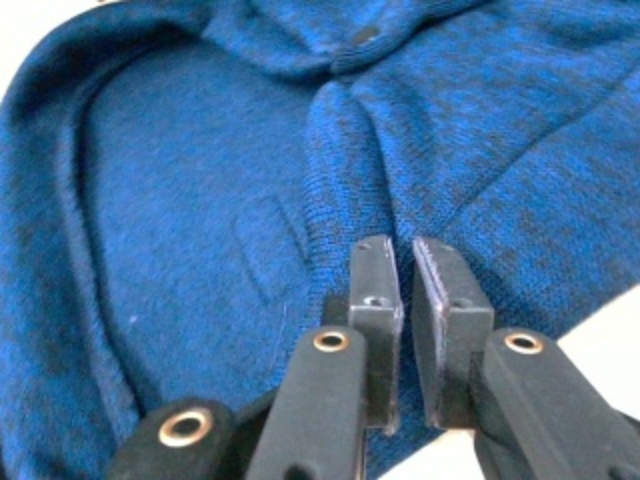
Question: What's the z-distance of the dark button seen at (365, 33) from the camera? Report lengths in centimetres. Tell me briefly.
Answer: Somewhere near 15.5 cm.

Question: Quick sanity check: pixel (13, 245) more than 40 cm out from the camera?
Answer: No

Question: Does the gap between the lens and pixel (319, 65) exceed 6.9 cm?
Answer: Yes

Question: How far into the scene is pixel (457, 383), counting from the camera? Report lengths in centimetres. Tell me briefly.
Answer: Close to 6.8 cm.

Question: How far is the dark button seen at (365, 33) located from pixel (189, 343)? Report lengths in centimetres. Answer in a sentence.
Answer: It's about 11.9 cm.

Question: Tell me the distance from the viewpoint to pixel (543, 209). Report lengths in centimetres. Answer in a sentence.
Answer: I'd say 9.3 cm.

